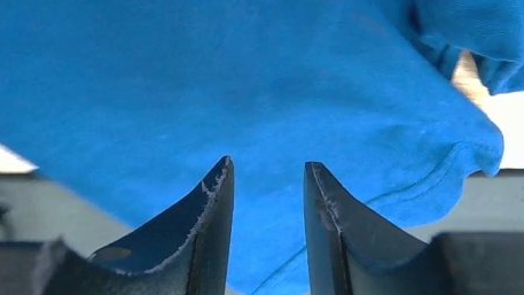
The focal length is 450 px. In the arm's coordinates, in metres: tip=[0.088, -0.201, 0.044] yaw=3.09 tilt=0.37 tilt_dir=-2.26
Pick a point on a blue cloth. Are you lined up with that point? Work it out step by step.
Blue cloth: at (143, 9)
Going straight down, the gripper lands at: (253, 119)
Error right in the picture ≈ -0.033 m
Error up in the picture ≈ 0.046 m
Picture right, in the arm's axes = (cos(yaw), sin(yaw)) = (cos(3.09), sin(3.09)) = (-0.999, 0.052)
Picture up, in the arm's axes = (-sin(yaw), cos(yaw)) = (-0.052, -0.999)
Move = error right × picture right + error up × picture up = -0.033 × (-0.999, 0.052) + 0.046 × (-0.052, -0.999) = (0.031, -0.048) m
Target = tip + move = (0.088, -0.201) + (0.031, -0.048) = (0.119, -0.249) m
Length of the move = √(0.031² + (-0.048)²) = 0.057 m
Lined up (within 0.02 m)? 0.057 ≥ 0.02, so no
